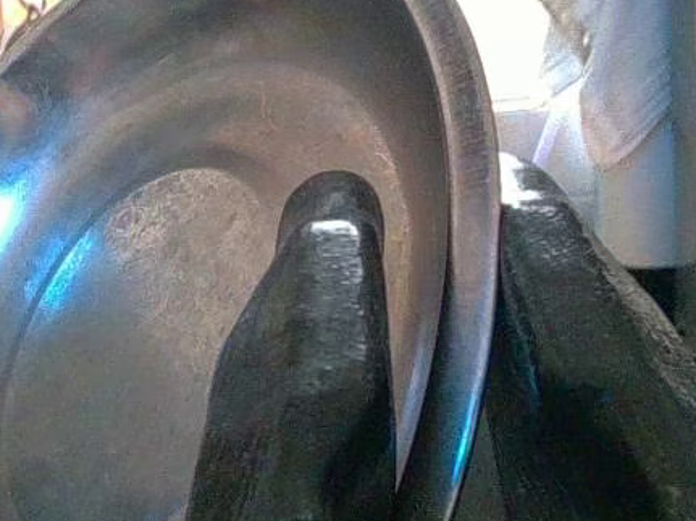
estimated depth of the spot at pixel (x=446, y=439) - 6.6 cm.
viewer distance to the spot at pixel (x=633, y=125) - 35.7 cm.
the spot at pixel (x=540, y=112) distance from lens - 49.6 cm.
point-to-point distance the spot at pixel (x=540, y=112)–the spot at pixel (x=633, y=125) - 14.5 cm.
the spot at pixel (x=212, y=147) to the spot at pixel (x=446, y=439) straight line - 12.6 cm.
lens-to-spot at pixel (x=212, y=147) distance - 17.3 cm.
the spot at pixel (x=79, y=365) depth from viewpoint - 17.1 cm.
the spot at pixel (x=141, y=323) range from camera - 16.3 cm.
